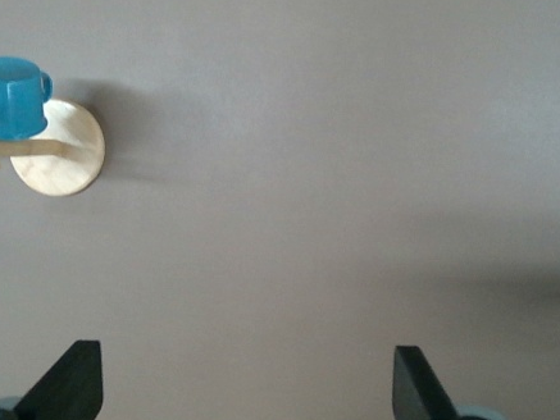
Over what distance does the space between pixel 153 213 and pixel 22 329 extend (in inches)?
10.15

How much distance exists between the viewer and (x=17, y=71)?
0.520 m

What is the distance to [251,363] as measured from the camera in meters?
0.689

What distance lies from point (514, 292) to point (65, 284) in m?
0.607

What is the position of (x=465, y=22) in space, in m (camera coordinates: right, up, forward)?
(0.235, 0.237, 0.614)

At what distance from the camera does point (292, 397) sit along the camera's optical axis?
69.1 centimetres

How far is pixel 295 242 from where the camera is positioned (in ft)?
2.180

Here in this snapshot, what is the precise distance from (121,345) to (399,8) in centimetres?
58.7

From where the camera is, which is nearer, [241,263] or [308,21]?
[308,21]

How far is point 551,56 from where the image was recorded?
611 millimetres

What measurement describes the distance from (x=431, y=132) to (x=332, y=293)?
0.248m

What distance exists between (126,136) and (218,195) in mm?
148

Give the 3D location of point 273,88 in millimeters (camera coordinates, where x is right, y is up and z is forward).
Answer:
(-9, 158, 642)

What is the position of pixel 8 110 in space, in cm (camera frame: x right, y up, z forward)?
(-28.8, 10.5, 51.8)

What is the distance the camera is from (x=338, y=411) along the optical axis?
0.688 m

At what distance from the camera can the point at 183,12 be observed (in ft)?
2.092

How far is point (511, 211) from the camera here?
2.096 ft

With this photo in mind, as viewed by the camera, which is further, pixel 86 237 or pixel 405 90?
pixel 86 237

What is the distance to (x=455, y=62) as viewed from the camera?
2.037ft

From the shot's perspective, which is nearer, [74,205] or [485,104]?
[485,104]

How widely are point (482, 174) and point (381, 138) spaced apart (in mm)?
138
